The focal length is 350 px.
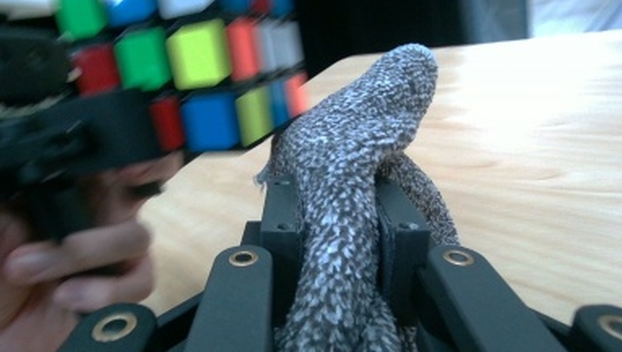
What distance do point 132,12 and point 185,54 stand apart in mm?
19

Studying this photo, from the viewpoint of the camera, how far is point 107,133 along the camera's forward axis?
10.1cm

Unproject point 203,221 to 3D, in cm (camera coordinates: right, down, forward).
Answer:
(-11.0, 4.7, 35.7)

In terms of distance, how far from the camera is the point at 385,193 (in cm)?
9.1

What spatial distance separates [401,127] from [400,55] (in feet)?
0.090

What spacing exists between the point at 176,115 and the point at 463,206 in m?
0.206

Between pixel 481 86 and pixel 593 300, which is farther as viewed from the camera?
pixel 481 86

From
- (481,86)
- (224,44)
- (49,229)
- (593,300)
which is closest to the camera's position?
(224,44)

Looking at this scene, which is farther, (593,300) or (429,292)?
(593,300)

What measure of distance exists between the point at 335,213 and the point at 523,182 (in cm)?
21.5

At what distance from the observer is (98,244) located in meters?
0.146

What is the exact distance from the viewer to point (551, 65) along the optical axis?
0.359m

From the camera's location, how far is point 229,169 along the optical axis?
0.438 m

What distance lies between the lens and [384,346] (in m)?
0.072

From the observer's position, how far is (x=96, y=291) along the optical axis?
0.493ft

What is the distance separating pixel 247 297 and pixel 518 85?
37.9cm

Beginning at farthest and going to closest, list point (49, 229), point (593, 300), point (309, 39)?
point (309, 39), point (593, 300), point (49, 229)

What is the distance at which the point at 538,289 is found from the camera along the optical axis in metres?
0.180

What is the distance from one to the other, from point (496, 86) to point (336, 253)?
360 mm

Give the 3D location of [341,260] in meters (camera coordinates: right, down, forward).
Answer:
(0.006, 0.018, 0.075)

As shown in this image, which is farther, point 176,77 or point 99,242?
point 99,242

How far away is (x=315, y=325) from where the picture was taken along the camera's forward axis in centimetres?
6.8

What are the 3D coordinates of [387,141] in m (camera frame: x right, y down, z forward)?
(0.020, -0.009, 0.095)
